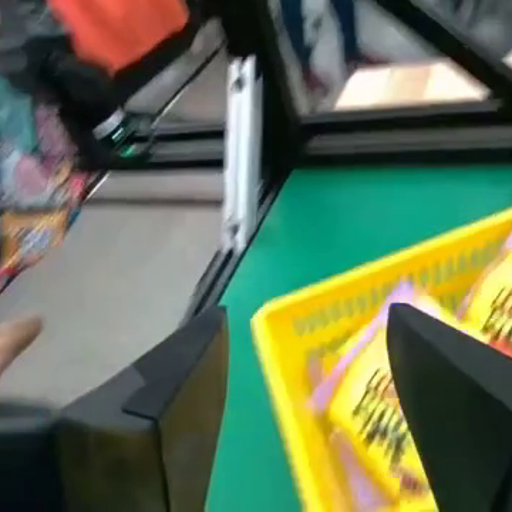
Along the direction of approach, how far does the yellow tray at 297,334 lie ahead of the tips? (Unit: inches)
It's 4.4 inches.

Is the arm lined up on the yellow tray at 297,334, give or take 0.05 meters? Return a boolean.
false

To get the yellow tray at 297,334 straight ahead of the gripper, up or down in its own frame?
It's down.

